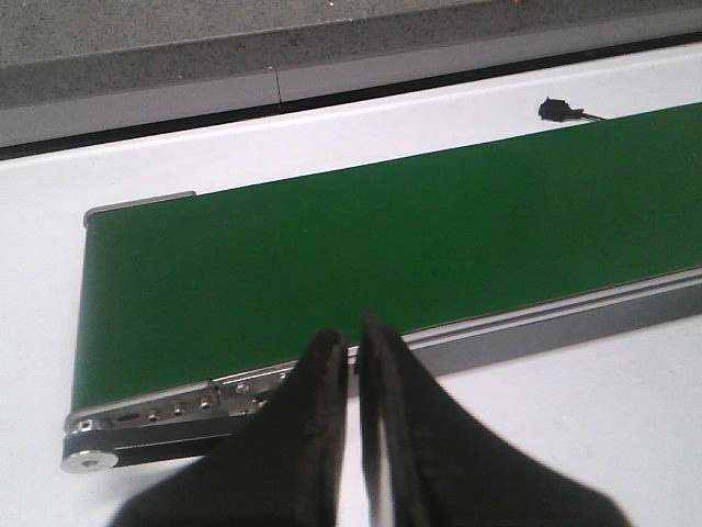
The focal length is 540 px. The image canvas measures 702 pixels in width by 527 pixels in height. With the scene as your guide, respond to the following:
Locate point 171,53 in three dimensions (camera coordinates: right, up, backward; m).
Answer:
(-0.162, 0.167, -0.487)

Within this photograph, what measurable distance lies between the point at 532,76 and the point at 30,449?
0.578 m

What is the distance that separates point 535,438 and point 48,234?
0.419m

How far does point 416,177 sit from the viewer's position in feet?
1.346

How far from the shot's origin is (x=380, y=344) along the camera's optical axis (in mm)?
106

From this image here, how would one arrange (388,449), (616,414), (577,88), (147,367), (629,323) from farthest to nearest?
(577,88), (629,323), (616,414), (147,367), (388,449)

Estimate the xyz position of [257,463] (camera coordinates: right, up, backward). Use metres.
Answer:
(-0.011, -0.027, -0.064)

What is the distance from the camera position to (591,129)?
435mm

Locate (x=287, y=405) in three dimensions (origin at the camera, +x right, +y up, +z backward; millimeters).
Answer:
(-10, -25, -81)

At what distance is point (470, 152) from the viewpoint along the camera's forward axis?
1.401 ft

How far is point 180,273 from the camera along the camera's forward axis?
1.171 ft

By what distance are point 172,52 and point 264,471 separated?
0.491 m

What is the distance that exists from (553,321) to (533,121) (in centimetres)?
27.5

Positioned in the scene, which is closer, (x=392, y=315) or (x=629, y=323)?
(x=392, y=315)

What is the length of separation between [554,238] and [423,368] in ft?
0.988

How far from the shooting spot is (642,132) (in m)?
0.432

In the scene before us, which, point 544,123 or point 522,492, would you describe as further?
point 544,123

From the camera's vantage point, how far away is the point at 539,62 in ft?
2.040

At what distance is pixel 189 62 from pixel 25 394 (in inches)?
12.08

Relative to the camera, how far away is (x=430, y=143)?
21.18 inches

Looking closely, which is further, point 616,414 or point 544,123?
point 544,123

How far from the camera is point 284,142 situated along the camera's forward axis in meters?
0.542

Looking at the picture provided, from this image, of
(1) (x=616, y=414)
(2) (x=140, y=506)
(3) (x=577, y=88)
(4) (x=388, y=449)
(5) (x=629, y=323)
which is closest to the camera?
(2) (x=140, y=506)
